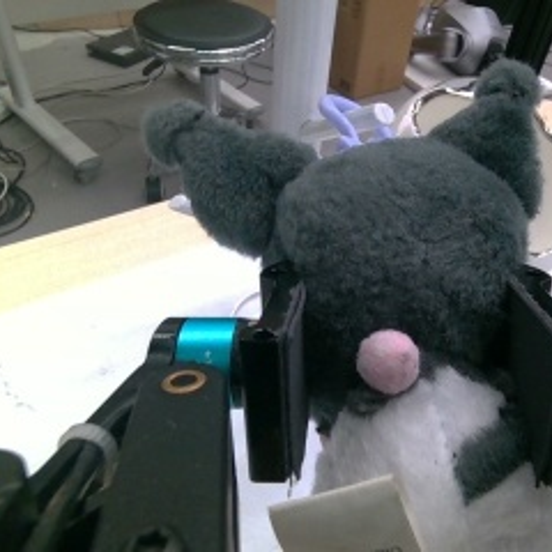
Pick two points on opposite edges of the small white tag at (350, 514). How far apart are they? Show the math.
Physical size ≈ 1.8 cm
Opposite edges: (270, 514), (408, 514)
Size in pixels = 408 - 270 = 138 px
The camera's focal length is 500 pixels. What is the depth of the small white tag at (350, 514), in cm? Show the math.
Distance from the camera = focal length * physical size / size in pixels = 500 * 1.8 / 138 = 6.5 cm
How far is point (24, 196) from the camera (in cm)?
129.6
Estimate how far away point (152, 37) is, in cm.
106.8
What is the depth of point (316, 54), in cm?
16.9
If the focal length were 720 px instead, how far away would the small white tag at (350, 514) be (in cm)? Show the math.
Distance from the camera = focal length * physical size / size in pixels = 720 * 1.8 / 138 = 9.4 cm
